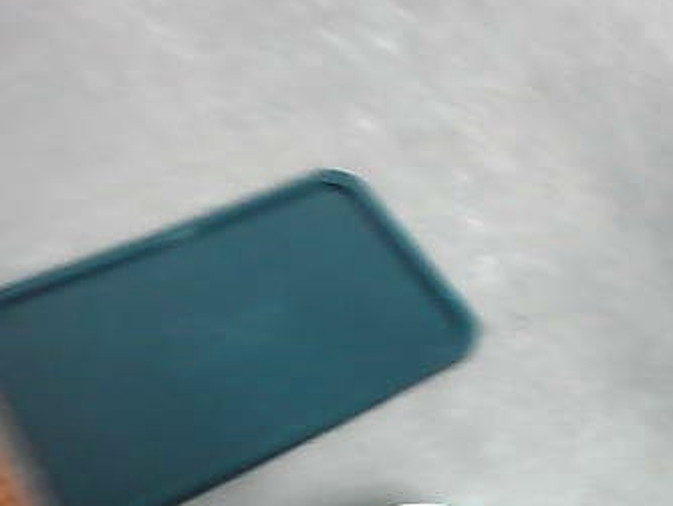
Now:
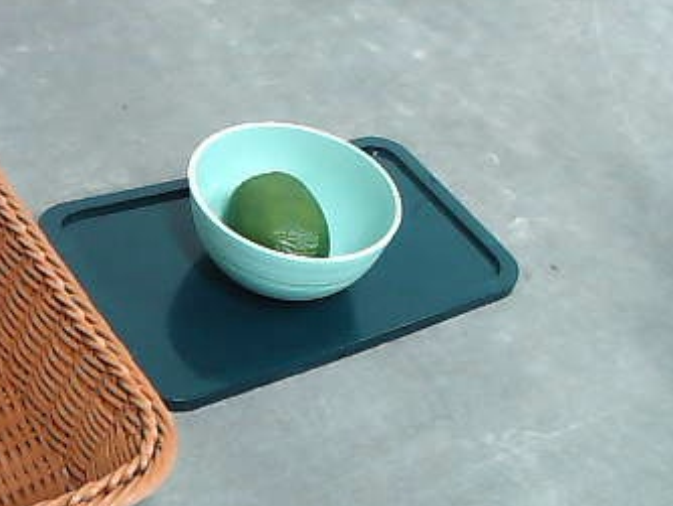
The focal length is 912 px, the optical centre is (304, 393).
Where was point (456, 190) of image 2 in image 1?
[419, 225]
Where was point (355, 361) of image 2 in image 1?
[297, 458]
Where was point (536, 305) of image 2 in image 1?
[498, 368]
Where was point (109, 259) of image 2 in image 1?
[38, 355]
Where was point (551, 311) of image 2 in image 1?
[513, 374]
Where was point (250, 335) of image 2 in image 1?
[185, 438]
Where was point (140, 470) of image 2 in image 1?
out of view
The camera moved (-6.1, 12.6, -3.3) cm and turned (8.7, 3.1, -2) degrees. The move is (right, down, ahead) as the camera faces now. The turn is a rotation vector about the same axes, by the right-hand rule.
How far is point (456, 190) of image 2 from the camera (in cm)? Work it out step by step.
Match in image 1: (419, 225)
Lens distortion: small
Corrected for the turn = (419, 225) rotated by (-8.7, -3.1, 2) degrees = (371, 369)
Parallax in y = 369 - 190 = 179 px
Pixels from centre = 369 - 393 = -24 px
Depth = (focal length * move down - pixels from centre * move ahead) / parallax = (912 * 12.6 - (-24) * (-3.3)) / 179 = (11491.2 - 79.2) / 179 = 11412 / 179 = 63.8 cm
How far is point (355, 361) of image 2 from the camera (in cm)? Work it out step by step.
Match in image 1: (297, 458)
Lens distortion: small
Corrected for the turn = (297, 458) rotated by (-8.7, -3.1, 2) degrees = (242, 599)
Parallax in y = 599 - 361 = 238 px
Pixels from centre = 599 - 393 = 206 px
Depth = (focal length * move down - pixels from centre * move ahead) / parallax = (912 * 12.6 - 206 * (-3.3)) / 238 = (11491.2 - (-679.8)) / 238 = 12171 / 238 = 51.1 cm
